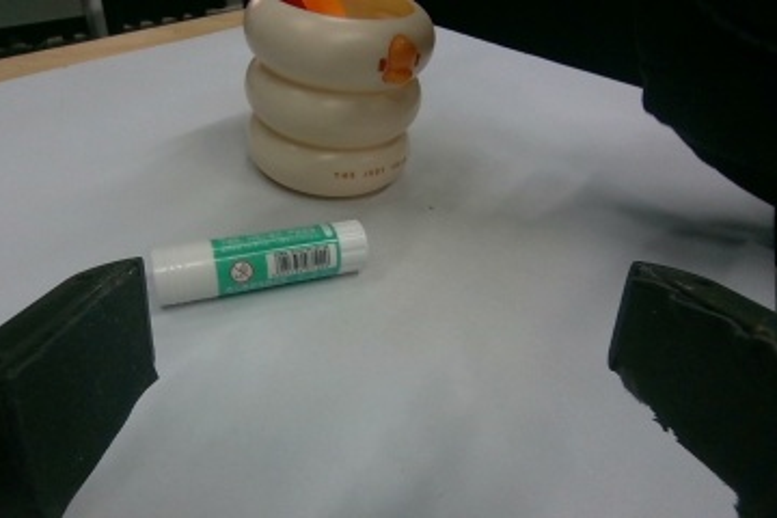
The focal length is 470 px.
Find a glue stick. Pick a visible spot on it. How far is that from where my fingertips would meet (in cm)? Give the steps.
Where the fingertips would meet: at (376, 290), depth ≈ 11.4 cm
Glue stick: at (221, 266), depth ≈ 19.8 cm
Ahead = object depth - fingertip depth = 19.8 - 11.4 = 8.4 cm
Right of the fingertips ≈ -5.8 cm
Down from the fingertips ≈ -0.5 cm
Distance = sqrt(ahead^2 + right^2 + down^2) = sqrt(8.4^2 + (-5.8)^2 + (-0.5)^2) = 10.2 cm
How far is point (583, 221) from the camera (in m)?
0.294
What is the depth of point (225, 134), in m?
0.326
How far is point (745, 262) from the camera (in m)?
0.280
